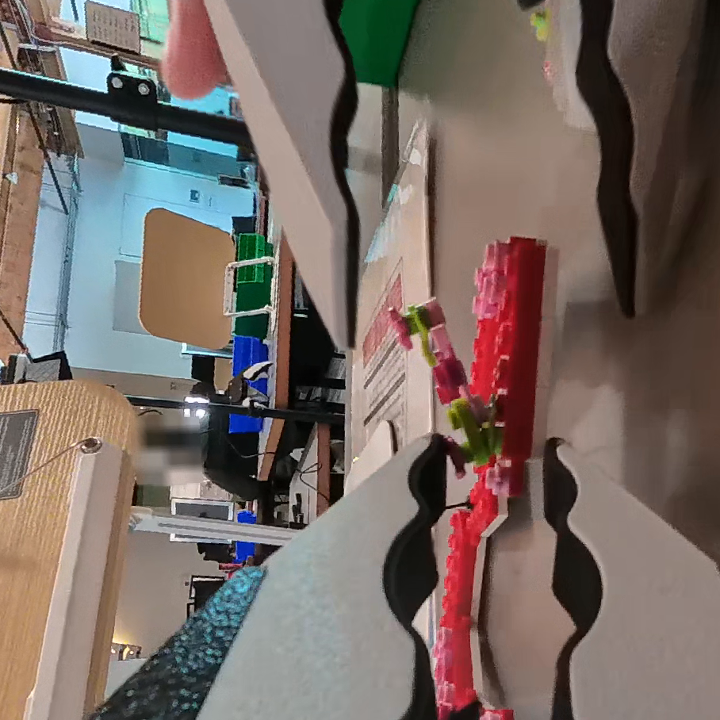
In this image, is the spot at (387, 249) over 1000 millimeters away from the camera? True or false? false
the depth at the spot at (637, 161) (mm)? roughly 129 millimeters
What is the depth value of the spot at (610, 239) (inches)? roughly 5.6 inches
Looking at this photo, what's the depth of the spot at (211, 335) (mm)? roughly 1958 millimeters
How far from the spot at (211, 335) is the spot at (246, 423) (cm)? roughly 40.0 centimeters
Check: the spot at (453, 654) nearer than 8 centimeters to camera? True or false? false
